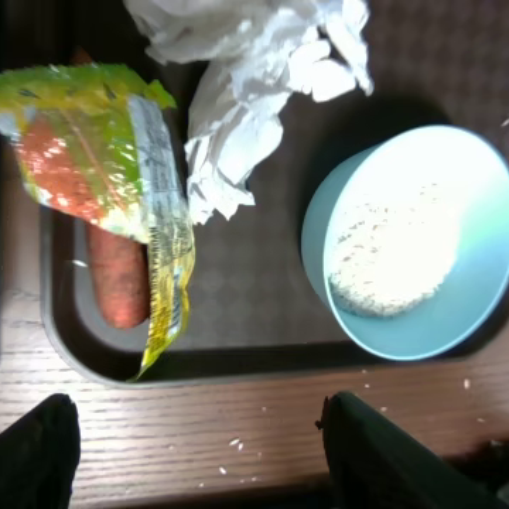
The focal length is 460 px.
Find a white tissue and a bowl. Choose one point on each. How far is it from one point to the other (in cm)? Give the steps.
White tissue: at (265, 37), depth ≈ 16.9 cm
Bowl: at (443, 150), depth ≈ 23.4 cm
Gap in the image plane ≈ 10.5 cm
Depth gap = 23.4 - 16.9 = 6.5 cm
Distance = sqrt(gap in the image plane^2 + depth gap^2) = sqrt(10.5^2 + 6.5^2) = 12.3 cm
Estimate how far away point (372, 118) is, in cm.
25.9
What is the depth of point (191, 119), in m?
0.21
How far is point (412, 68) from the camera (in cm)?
26.0
